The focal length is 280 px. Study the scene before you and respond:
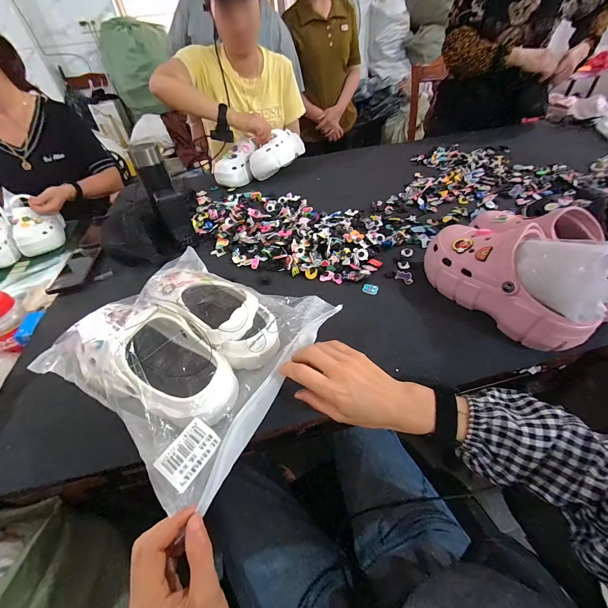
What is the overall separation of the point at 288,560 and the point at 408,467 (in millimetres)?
269

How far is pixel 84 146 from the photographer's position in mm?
1081

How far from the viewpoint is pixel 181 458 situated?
0.281 metres

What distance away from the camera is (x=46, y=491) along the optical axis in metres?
0.365

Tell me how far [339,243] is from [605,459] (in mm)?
477

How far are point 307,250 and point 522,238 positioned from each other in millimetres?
358

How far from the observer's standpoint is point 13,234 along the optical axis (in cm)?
84.0

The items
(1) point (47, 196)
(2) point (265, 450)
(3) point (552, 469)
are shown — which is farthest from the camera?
(1) point (47, 196)

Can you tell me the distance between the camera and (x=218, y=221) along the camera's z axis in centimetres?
72.8

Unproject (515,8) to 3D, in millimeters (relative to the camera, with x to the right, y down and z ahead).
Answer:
(660, -925, 917)

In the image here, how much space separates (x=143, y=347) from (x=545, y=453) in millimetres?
428

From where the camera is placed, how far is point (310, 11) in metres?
1.218

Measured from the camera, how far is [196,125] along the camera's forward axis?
1342 millimetres

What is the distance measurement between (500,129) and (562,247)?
3.559 ft

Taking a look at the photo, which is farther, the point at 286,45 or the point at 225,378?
the point at 286,45

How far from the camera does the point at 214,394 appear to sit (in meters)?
0.321

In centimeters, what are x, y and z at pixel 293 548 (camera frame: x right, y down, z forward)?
(-2.0, 42.1, 47.6)

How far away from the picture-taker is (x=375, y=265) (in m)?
0.565

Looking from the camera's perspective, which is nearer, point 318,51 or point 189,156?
point 318,51

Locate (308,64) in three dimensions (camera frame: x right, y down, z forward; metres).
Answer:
(0.016, -1.126, 1.351)

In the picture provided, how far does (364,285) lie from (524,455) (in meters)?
0.332

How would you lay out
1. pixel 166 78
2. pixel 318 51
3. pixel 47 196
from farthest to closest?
pixel 318 51
pixel 47 196
pixel 166 78

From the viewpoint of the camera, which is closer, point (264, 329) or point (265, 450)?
point (264, 329)
